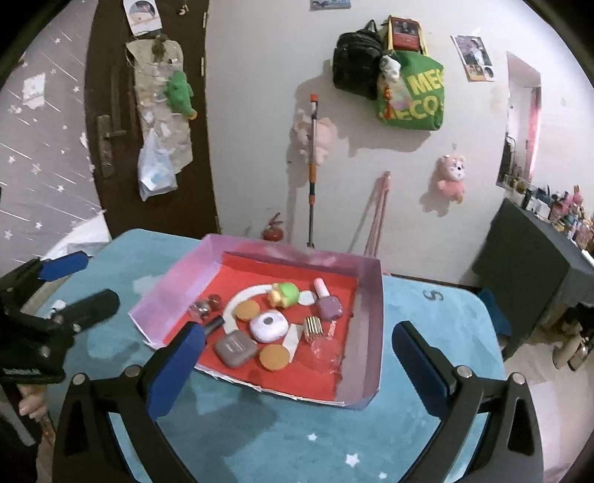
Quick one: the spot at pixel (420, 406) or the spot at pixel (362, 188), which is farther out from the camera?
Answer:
spot at pixel (362, 188)
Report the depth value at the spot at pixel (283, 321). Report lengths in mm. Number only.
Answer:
308
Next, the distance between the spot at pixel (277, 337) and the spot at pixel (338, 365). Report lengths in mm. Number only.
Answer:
90
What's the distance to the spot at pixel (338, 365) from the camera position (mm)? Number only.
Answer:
262
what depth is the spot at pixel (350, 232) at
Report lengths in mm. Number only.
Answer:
1347
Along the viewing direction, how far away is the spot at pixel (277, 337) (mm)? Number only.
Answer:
296
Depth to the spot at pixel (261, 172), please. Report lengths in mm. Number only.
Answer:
1277
